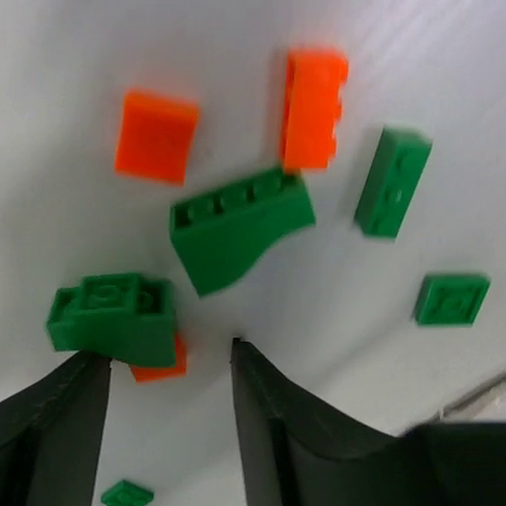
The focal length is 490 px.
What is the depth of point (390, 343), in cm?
14.9
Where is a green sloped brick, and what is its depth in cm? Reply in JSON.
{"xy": [114, 319], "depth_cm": 12.4}
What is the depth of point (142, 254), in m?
0.129
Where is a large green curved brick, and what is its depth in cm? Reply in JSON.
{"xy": [238, 228], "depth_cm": 10.8}
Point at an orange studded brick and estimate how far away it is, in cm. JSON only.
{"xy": [313, 109], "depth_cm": 10.0}
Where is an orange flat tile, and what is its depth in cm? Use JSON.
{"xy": [157, 136], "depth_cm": 10.5}
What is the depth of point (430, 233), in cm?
12.6
